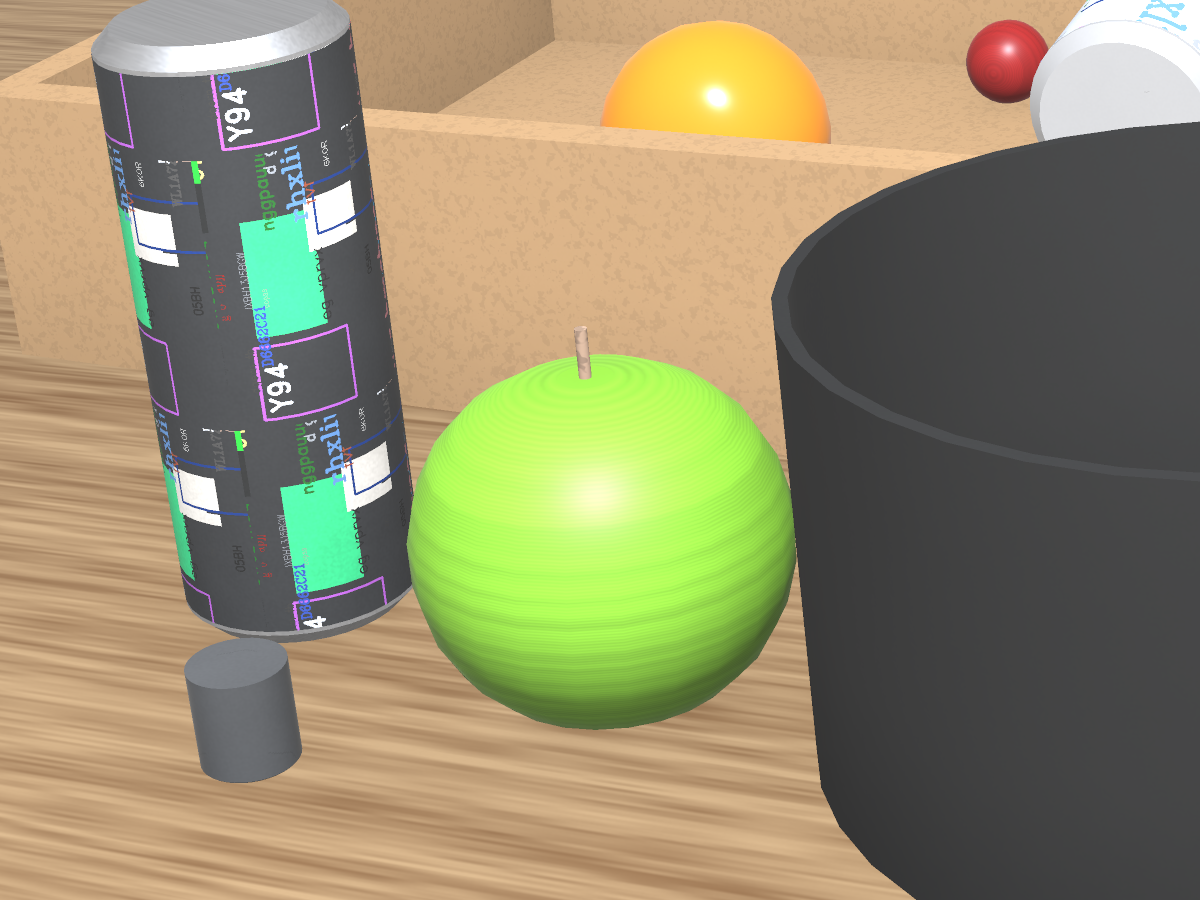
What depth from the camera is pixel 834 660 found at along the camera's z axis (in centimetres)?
50.2

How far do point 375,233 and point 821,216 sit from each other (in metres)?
0.110

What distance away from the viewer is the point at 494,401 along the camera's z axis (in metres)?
0.547

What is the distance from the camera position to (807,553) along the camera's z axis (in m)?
0.504

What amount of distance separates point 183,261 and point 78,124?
0.583 ft

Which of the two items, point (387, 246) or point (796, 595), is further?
point (387, 246)

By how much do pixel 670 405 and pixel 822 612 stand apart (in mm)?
58

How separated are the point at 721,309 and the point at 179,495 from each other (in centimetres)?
14.1

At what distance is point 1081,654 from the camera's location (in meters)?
0.449

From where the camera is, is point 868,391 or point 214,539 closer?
point 868,391

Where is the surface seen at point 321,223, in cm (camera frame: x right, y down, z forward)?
(-5.7, -4.6, 57.2)

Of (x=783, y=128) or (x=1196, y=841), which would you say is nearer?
(x=1196, y=841)

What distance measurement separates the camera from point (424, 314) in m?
0.707

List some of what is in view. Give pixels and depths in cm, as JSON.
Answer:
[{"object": "cap", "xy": [243, 710], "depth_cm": 55.1}, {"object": "ball", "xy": [1005, 60], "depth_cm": 87.2}]

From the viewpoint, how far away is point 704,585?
528 millimetres

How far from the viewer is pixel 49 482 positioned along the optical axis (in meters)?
0.698

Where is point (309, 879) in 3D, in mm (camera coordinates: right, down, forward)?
(-54, 80, 524)

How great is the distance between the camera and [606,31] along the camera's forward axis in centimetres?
98.7
